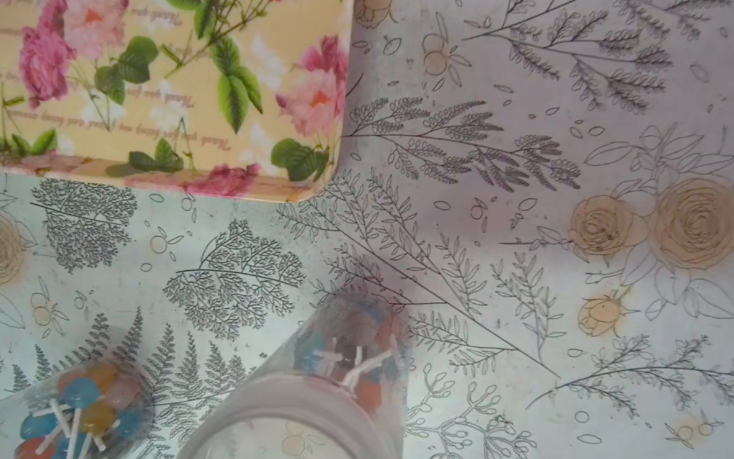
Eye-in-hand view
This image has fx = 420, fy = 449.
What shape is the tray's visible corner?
The tray's visible corner is rounded.
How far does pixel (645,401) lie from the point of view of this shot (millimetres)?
195
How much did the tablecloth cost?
The photo can't tell what the tablecloth cost.
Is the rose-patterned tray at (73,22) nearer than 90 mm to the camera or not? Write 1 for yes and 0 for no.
0
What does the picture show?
A yellow floral tray and two clear containers with colorful white-stemmed pieces sit on a tablecloth printed with leaves and flowers.
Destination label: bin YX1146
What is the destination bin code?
The destination bin code is YX1146.
